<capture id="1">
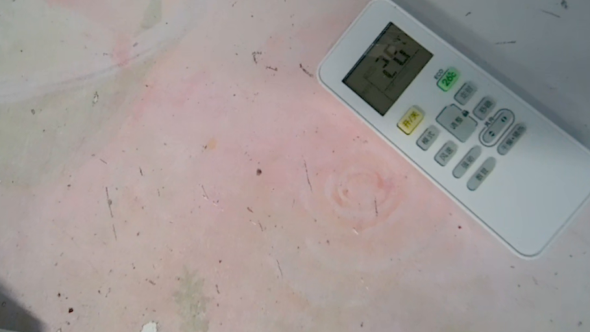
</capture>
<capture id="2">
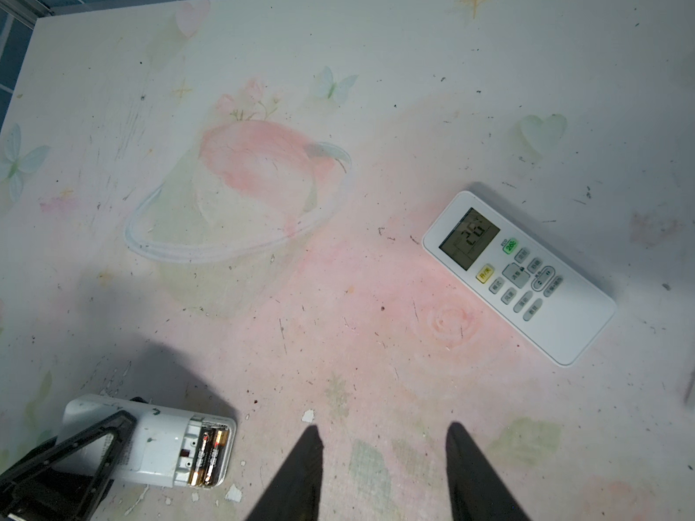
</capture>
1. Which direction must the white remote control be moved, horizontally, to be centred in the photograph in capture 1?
left
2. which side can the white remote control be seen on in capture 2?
right
